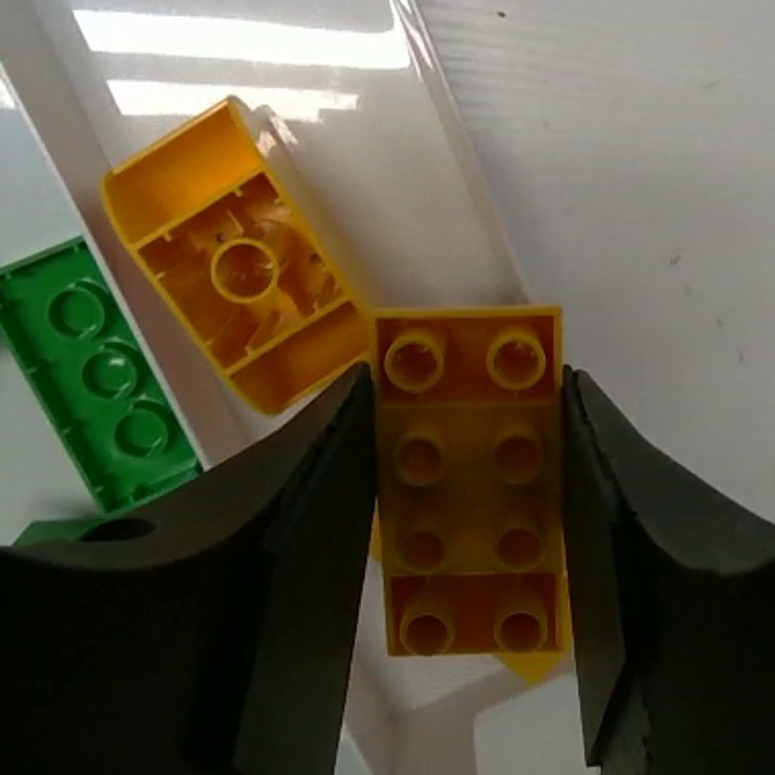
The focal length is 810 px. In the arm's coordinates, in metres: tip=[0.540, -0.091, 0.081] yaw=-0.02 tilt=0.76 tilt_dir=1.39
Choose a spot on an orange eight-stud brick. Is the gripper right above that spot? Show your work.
Orange eight-stud brick: pixel (468, 484)
Going straight down, the gripper lands at: (473, 384)
Gap right in the image ≈ -0.002 m
Gap up in the image ≈ -0.015 m
Image right, in the arm's axes = (cos(yaw), sin(yaw)) = (cos(-0.02), sin(-0.02)) = (1.000, -0.020)
Image up, in the arm's axes = (-sin(yaw), cos(yaw)) = (0.020, 1.000)
Move = gap right * image right + gap up * image up = -0.002 * (1.000, -0.020) + (-0.015) * (0.020, 1.000) = (-0.002, -0.015) m
Target = tip + move = (0.540, -0.091) + (-0.002, -0.015) = (0.538, -0.106) m
Distance to move = sqrt((-0.002)^2 + (-0.015)^2) = 0.015 m
Lined up (within 0.02 m)? 0.015 < 0.02, so yes
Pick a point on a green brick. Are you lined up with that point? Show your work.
Green brick: pixel (93, 372)
Going straight down, the gripper lands at: (473, 384)
Gap right in the image ≈ -0.085 m
Gap up in the image ≈ -0.009 m
Image right, in the arm's axes = (cos(yaw), sin(yaw)) = (cos(-0.02), sin(-0.02)) = (1.000, -0.020)
Image up, in the arm's axes = (-sin(yaw), cos(yaw)) = (0.020, 1.000)
Move = gap right * image right + gap up * image up = -0.085 * (1.000, -0.020) + (-0.009) * (0.020, 1.000) = (-0.085, -0.007) m
Target = tip + move = (0.540, -0.091) + (-0.085, -0.007) = (0.455, -0.098) m
Distance to move = sqrt((-0.085)^2 + (-0.007)^2) = 0.085 m
Lined up (within 0.02 m)? 0.085 >= 0.02, so no
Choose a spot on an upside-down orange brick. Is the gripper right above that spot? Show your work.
Upside-down orange brick: pixel (240, 283)
Going straight down, the gripper lands at: (473, 384)
Gap right in the image ≈ -0.044 m
Gap up in the image ≈ 0.016 m
Image right, in the arm's axes = (cos(yaw), sin(yaw)) = (cos(-0.02), sin(-0.02)) = (1.000, -0.020)
Image up, in the arm's axes = (-sin(yaw), cos(yaw)) = (0.020, 1.000)
Move = gap right * image right + gap up * image up = -0.044 * (1.000, -0.020) + 0.016 * (0.020, 1.000) = (-0.044, 0.017) m
Target = tip + move = (0.540, -0.091) + (-0.044, 0.017) = (0.496, -0.074) m
Distance to move = sqrt((-0.044)^2 + 0.017^2) = 0.047 m
Lined up (within 0.02 m)? 0.047 >= 0.02, so no
